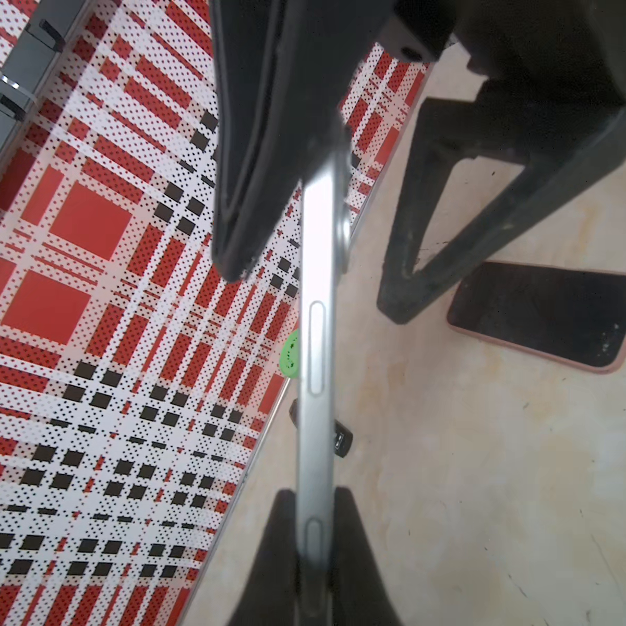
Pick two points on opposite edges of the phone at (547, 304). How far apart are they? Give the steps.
Real span ≈ 7.3 cm
Edges: (533, 353), (558, 267)
Apparent span = √((558 − 533)² + (353 − 267)²) = 90 px
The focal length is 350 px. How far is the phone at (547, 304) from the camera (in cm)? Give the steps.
Distance = focal length × real span ÷ apparent span = 350 × 7.3 ÷ 90 = 28.4 cm
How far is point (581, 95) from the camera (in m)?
0.087
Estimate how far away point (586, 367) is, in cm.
25.9
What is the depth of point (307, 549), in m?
0.069
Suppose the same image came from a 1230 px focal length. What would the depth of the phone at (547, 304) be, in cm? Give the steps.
Distance = focal length × real span ÷ apparent span = 1230 × 7.3 ÷ 90 = 99.8 cm
